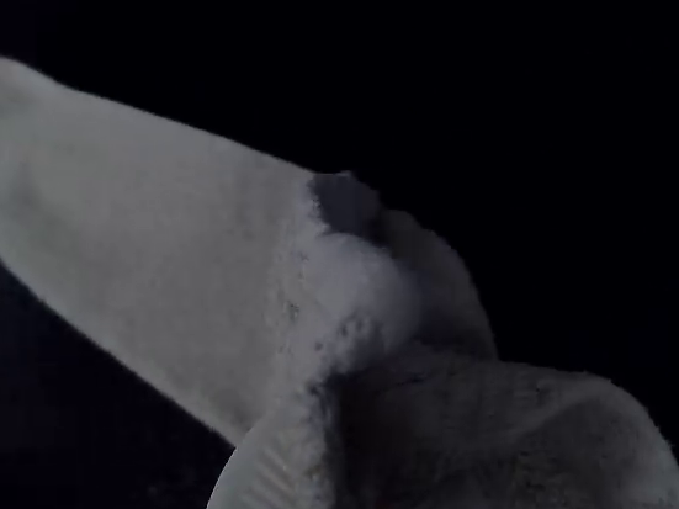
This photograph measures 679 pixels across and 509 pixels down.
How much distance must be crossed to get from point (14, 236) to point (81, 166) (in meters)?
0.049

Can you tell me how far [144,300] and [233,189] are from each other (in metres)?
0.059

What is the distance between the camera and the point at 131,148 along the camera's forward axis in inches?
11.69

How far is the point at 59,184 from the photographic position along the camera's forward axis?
30.3cm

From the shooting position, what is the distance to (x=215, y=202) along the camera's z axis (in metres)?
0.273

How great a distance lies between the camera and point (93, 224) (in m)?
0.291

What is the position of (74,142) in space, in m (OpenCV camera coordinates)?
(-0.130, -0.056, 0.308)

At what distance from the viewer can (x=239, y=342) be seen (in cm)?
25.6

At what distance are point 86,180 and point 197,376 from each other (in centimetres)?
11.3

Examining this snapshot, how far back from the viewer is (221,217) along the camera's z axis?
271mm

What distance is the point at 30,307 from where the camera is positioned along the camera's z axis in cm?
30.9

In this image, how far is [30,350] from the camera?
303 millimetres

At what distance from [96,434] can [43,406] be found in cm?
3.8

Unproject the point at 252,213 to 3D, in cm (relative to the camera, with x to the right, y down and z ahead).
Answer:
(-3.4, -1.6, 26.5)

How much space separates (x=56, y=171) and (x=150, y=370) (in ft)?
0.379

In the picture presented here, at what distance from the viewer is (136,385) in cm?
27.3

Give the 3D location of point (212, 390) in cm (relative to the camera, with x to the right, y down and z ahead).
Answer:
(-4.8, 5.1, 25.3)

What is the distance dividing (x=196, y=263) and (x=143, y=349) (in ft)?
0.138
